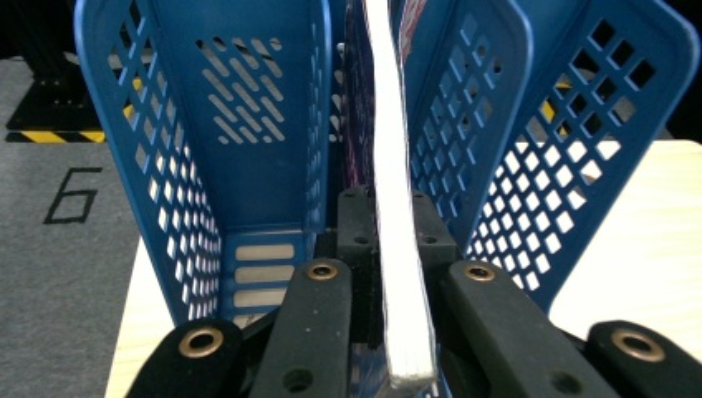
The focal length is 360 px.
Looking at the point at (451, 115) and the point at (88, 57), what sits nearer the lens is the point at (88, 57).
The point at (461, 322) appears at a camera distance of 67 mm.
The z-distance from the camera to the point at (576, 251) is 231 mm.
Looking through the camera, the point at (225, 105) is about 244 mm away.
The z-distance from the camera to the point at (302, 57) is 225 mm.
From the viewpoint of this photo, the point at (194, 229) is 247 mm away.
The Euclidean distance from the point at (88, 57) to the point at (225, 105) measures 123 mm.
